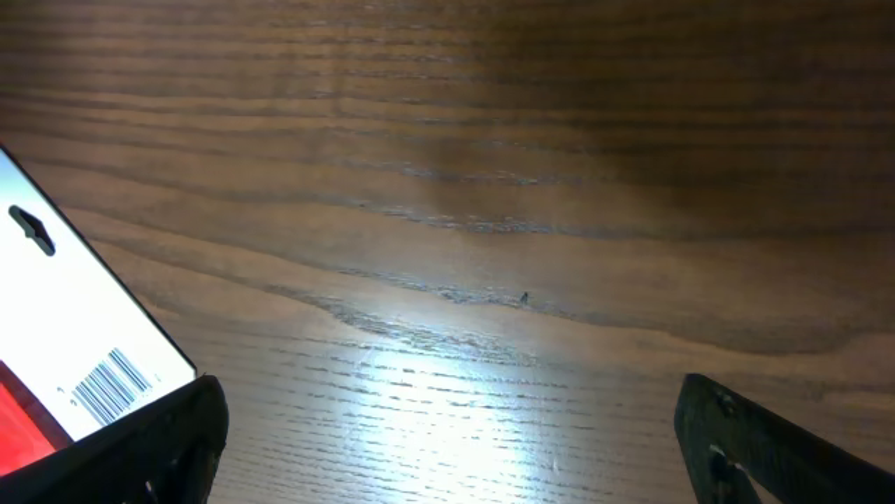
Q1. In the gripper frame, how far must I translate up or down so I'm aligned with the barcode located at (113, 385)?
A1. The up/down move of the end effector in its own frame that lines it up with the barcode located at (113, 385) is 6.4 cm down.

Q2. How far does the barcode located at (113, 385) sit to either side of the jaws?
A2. 14.4 cm to the left to line up with the barcode located at (113, 385).

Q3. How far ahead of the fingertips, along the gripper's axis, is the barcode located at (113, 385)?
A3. Approximately 8.1 cm.

